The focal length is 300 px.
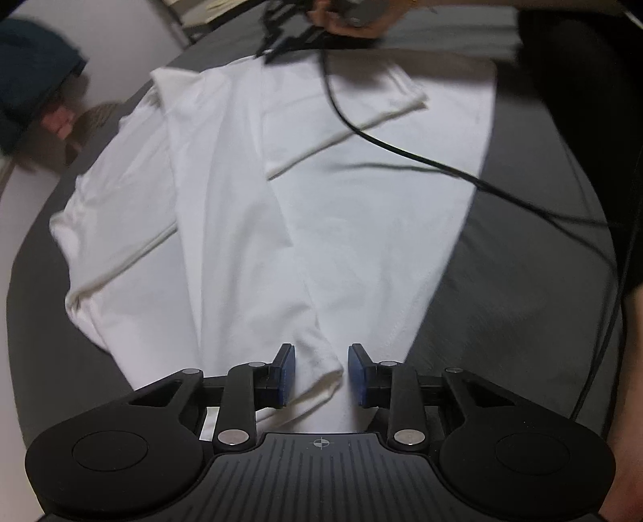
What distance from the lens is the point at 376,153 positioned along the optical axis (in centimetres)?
23.4

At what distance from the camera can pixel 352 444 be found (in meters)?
0.061

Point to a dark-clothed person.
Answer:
(594, 100)

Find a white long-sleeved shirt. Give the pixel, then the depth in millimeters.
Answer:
(354, 209), 218 millimeters

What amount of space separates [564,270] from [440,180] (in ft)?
0.382

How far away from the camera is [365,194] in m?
0.221

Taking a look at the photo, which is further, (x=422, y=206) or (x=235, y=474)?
(x=422, y=206)

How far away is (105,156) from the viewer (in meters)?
0.391

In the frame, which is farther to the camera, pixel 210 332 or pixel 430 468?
pixel 210 332

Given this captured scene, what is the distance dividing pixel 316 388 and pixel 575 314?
18.0cm

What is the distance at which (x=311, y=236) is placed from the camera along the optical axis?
215mm

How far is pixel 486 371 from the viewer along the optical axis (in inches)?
6.00

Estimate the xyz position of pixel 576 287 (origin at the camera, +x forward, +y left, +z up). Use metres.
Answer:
(0.155, -0.179, -0.005)

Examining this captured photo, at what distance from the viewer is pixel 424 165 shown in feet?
0.716

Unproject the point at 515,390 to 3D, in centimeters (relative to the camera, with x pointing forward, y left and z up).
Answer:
(14.4, -11.6, -6.6)

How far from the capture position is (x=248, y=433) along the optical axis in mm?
65

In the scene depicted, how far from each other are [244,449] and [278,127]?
28.1 cm

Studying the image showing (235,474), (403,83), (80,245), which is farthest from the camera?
(80,245)

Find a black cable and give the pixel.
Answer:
[402,152]

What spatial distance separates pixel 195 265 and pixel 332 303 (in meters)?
0.115
